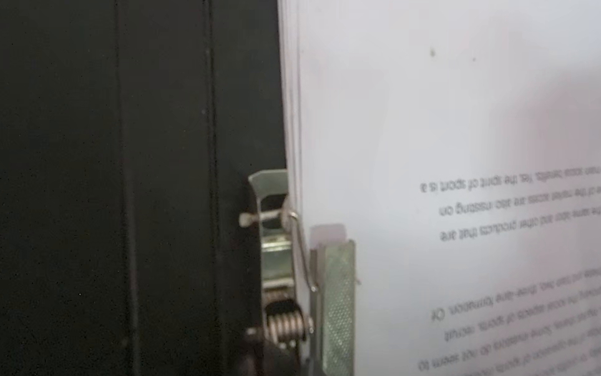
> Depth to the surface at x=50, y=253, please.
roughly 0.076 meters
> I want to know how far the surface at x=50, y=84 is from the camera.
roughly 0.077 meters
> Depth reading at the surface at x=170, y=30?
roughly 0.081 meters
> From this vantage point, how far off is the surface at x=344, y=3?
roughly 0.103 meters
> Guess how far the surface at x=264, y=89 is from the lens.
roughly 0.091 meters
